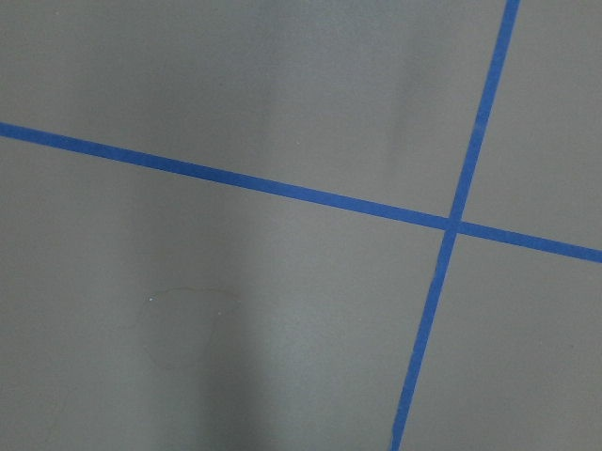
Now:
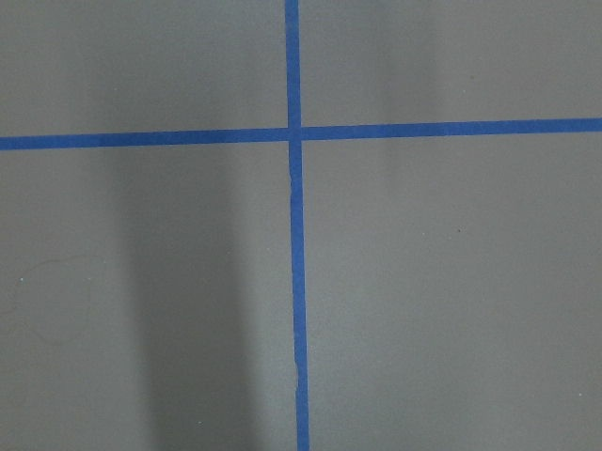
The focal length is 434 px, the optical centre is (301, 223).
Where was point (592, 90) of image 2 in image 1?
out of view
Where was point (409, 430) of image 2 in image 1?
out of view
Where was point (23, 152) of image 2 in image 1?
[129, 170]
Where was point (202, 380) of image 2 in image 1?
[261, 417]
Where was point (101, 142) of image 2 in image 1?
[210, 174]
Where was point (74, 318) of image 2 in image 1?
[147, 340]
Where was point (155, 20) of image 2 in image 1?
[289, 67]
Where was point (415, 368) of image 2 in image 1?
[463, 433]
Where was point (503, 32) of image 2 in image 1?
out of view
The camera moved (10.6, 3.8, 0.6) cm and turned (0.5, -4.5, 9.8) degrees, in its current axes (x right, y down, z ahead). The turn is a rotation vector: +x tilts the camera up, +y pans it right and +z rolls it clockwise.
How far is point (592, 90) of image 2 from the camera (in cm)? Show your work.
In image 1: out of view, so can't triangulate
Depth by eye ~ 32.5 cm
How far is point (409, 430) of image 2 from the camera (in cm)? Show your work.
In image 1: out of view, so can't triangulate
Depth by eye ~ 36.2 cm
